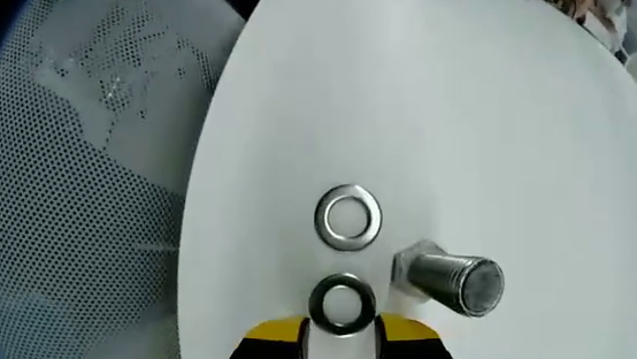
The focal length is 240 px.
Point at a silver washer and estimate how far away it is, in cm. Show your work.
Position in the image: (340, 192)
Endpoints: (315, 217), (381, 217)
Apparent size = 381 - 315 = 66 px
Real size ~ 3.6 cm
Depth = focal length * real size / apparent size = 240 * 3.6 / 66 = 13.1 cm
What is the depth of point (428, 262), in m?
0.09
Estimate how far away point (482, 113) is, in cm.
14.0
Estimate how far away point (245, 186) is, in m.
0.14
